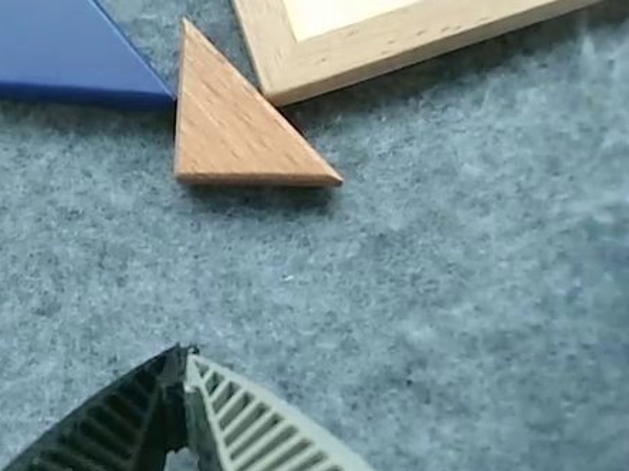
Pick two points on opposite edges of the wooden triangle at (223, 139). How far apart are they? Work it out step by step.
Actual span: about 2.3 cm
Endpoints: (183, 180), (265, 98)
Span in pixels = sqrt((265 - 183)^2 + (180 - 98)^2) = 116 px
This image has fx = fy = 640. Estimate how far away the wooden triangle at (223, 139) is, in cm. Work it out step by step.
Distance from the camera = focal length * actual span / span in pixels = 640 * 2.3 / 116 = 12.7 cm
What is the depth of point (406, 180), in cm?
13.3
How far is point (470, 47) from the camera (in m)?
0.135
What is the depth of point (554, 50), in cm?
13.2
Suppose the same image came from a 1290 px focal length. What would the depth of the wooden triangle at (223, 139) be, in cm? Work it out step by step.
Distance from the camera = focal length * actual span / span in pixels = 1290 * 2.3 / 116 = 25.6 cm
